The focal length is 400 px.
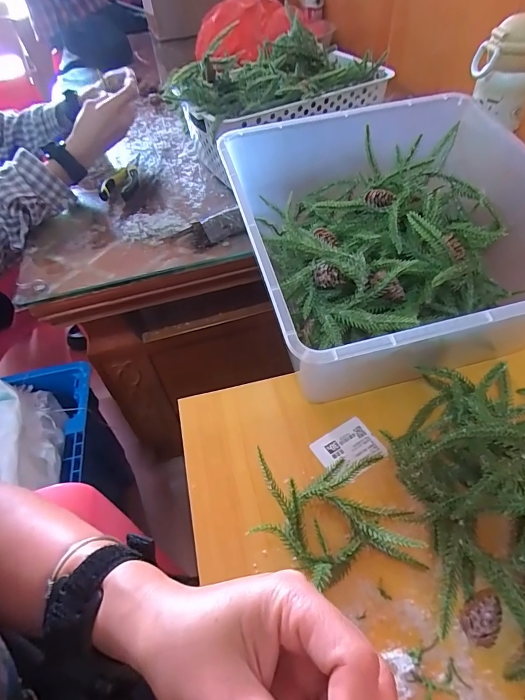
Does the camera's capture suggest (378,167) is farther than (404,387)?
Yes

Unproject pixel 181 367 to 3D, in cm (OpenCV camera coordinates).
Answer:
(-14.2, 3.1, 70.2)

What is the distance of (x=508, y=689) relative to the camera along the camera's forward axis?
0.261 metres

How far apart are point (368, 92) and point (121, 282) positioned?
1.562ft

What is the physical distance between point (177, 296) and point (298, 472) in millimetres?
323

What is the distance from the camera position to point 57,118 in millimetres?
778

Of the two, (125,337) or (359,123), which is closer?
(359,123)

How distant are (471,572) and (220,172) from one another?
631 millimetres

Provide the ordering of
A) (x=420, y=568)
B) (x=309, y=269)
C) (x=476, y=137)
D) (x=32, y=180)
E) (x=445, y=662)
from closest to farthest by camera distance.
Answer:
(x=445, y=662) → (x=420, y=568) → (x=309, y=269) → (x=476, y=137) → (x=32, y=180)

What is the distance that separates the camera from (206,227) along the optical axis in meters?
0.548

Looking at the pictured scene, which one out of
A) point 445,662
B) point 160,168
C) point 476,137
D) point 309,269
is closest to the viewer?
point 445,662

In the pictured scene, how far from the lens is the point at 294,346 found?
28.4cm

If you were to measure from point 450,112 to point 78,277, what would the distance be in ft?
1.660

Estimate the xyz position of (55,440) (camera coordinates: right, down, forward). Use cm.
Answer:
(-33.0, 14.4, 63.7)

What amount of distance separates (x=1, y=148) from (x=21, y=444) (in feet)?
2.000

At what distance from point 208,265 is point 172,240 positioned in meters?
0.073

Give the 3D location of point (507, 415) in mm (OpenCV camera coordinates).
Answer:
(225, 61, 366)

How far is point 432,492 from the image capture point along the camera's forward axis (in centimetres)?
30.9

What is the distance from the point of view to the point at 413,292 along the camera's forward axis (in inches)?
15.81

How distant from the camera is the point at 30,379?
2.418ft

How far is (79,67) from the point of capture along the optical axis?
3.691ft

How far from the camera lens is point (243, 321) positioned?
2.206 ft

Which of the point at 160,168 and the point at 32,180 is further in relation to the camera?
the point at 160,168
